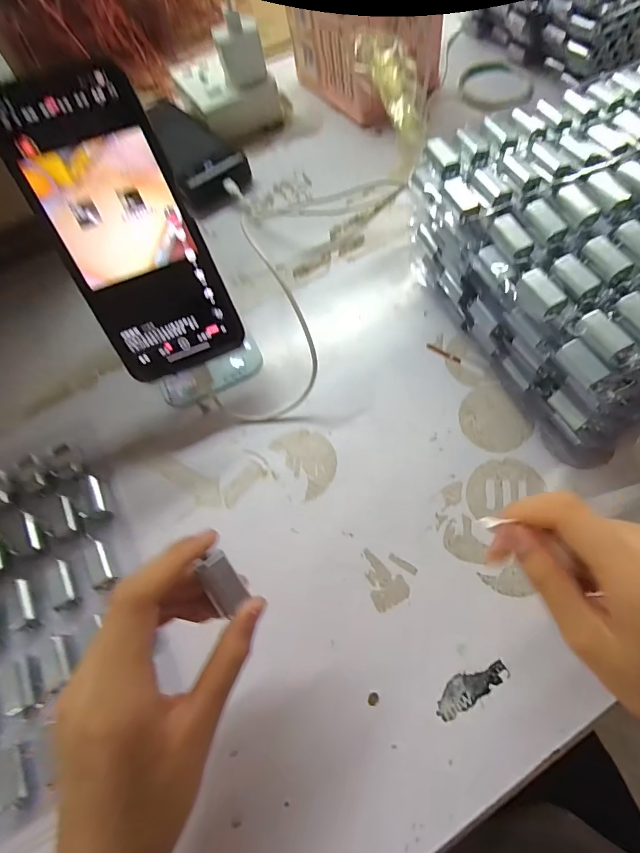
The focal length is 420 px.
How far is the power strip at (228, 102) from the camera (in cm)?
47.0
